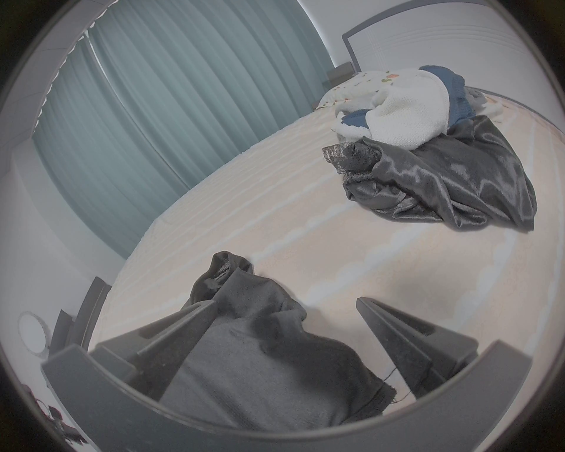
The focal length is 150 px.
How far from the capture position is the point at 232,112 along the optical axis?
102.2cm

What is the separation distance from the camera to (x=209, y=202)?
471 mm

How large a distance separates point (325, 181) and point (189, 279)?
273 millimetres

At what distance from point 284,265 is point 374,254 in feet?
0.29

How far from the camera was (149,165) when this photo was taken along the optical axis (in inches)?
42.57

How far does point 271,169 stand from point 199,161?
1.14 metres

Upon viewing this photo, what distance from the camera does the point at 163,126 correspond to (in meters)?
0.93

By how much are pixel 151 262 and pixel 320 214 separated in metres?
0.53

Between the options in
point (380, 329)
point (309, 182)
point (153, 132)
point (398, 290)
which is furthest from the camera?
point (153, 132)

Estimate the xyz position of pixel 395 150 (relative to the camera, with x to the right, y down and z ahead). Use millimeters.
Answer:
(105, -70, 112)

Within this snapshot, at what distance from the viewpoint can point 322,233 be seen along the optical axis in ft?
0.53

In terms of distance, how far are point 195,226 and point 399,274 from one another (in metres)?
0.43

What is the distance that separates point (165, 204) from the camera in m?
1.34

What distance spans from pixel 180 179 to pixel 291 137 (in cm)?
119.9

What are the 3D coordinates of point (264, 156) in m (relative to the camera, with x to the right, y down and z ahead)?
(-0.063, -0.257, 0.535)

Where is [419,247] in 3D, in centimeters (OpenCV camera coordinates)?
(11.4, 1.8, 10.0)

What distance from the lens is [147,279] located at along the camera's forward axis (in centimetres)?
32.2

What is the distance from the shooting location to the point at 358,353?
0.07 m

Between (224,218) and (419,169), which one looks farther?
(224,218)

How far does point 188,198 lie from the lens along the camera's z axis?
2.569 ft

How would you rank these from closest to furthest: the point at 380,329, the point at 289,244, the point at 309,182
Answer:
the point at 380,329, the point at 289,244, the point at 309,182

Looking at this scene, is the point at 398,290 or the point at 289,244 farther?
the point at 289,244

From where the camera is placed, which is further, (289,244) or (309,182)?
(309,182)
